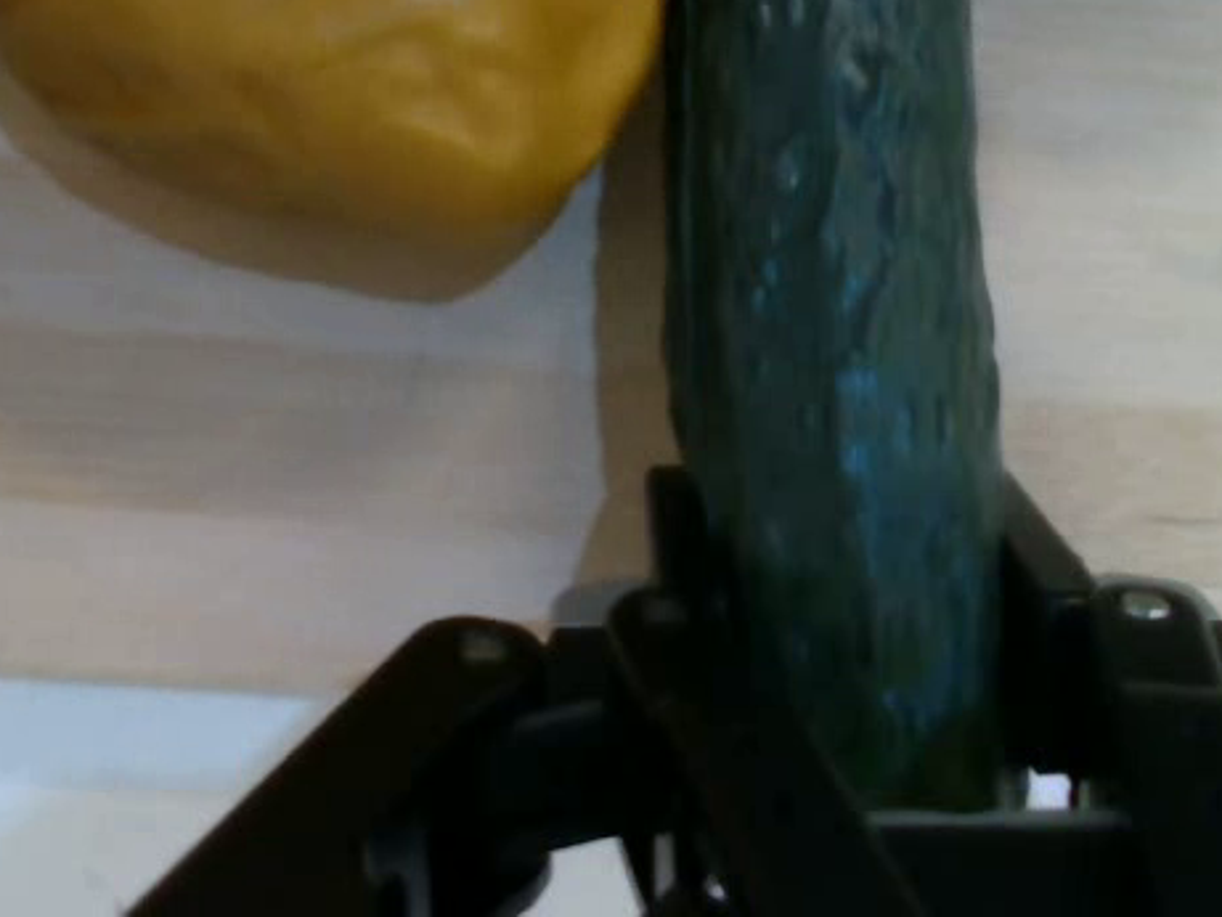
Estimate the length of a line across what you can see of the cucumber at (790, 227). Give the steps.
Actual size ≈ 3.2 cm
Endpoints: (668, 232), (978, 221)
Size in the image = √((978 − 668)² + (232 − 221)²) = 310 px
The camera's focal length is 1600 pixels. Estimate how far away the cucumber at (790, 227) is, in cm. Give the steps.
Depth = focal length × actual size / size in the image = 1600 × 3.2 / 310 = 16.5 cm
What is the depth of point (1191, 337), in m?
0.224
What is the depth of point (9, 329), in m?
0.221
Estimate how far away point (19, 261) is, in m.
0.223
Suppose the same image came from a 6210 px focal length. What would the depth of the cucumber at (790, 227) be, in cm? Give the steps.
Depth = focal length × actual size / size in the image = 6210 × 3.2 / 310 = 64.1 cm
